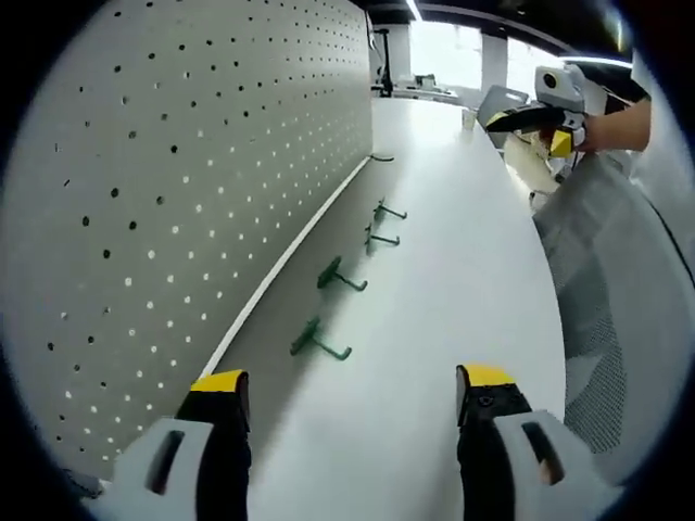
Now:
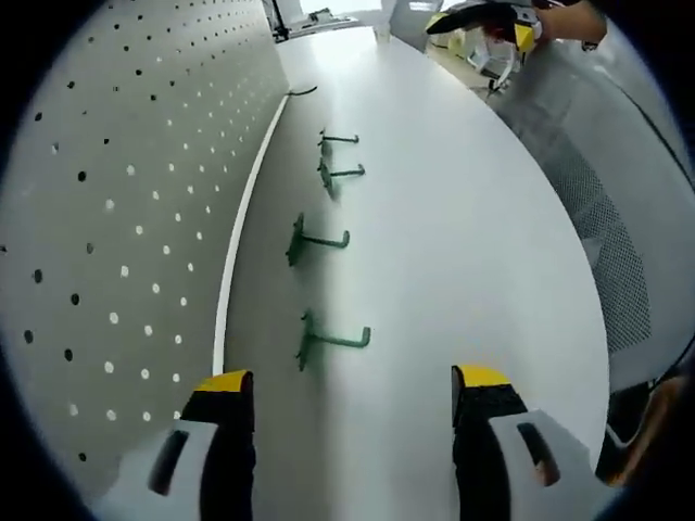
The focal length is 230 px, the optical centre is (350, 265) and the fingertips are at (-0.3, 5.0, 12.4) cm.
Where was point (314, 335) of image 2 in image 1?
[312, 337]
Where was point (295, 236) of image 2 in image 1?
[329, 269]
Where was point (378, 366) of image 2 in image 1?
[346, 377]
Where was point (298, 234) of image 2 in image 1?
[331, 269]
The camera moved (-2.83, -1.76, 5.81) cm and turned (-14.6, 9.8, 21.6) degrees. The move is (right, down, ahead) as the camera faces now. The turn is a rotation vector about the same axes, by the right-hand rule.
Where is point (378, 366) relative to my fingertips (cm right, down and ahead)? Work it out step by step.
Match in image 1: (346, 377)
Lens distortion: small
Without the rotation = (346, 377) rotated by (14.6, -9.8, -21.6) degrees = (337, 314)
Disparity in y = 314 − 366 = -52 px
Pixels from centre = 314 − 265 = 49 px
Depth = (focal length × move down − pixels from centre × move ahead) ÷ disparity = (230 × (-1.76) − 49 × 5.81) ÷ (-52) = (-404.8 − 284.69) ÷ (-52) = -689.49 ÷ (-52) = 13.3 cm
Right of the camera ≈ 1.7 cm
Down from the camera ≈ 6.3 cm
From the fingertips = (right, down, depth) − fingertips = (1.7, 6.3, 13.3) − (-0.3, 5.0, 12.4) = (2.0, 1.3, 0.9) cm
Between the fingers? maybe
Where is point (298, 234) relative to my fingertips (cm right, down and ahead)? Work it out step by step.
Match in image 1: (331, 269)
Lens distortion: too large to triangulate
Depth by eye ≈ 18.0 cm
Right of the camera = (x − centre x) × depth ÷ focal length = (298 − 350) × 18.0 ÷ 230 = -4.1 cm
Down from the camera = (y − centre y) × depth ÷ focal length = (234 − 265) × 18.0 ÷ 230 = -2.4 cm
From the fingertips = (right, down, depth) − fingertips = (-4.1, -2.4, 18.0) − (-0.3, 5.0, 12.4) = (-3.8, -7.4, 5.6) cm
Between the fingers? no
